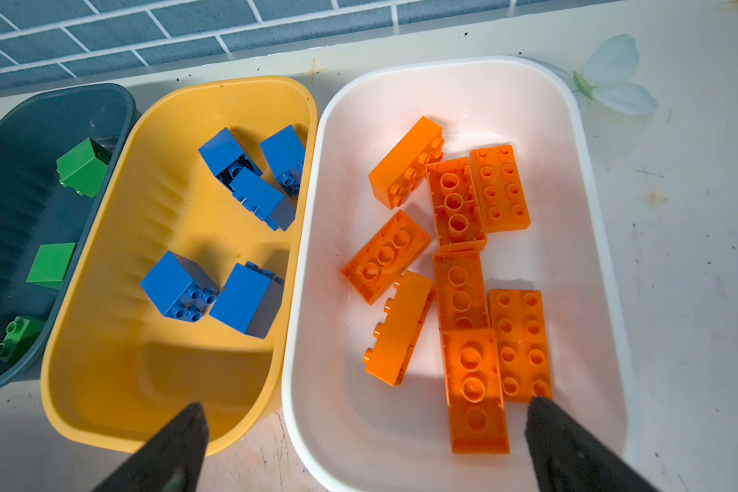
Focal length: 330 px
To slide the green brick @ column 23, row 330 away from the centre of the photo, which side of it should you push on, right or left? right
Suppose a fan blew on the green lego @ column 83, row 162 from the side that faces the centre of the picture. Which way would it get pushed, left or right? left
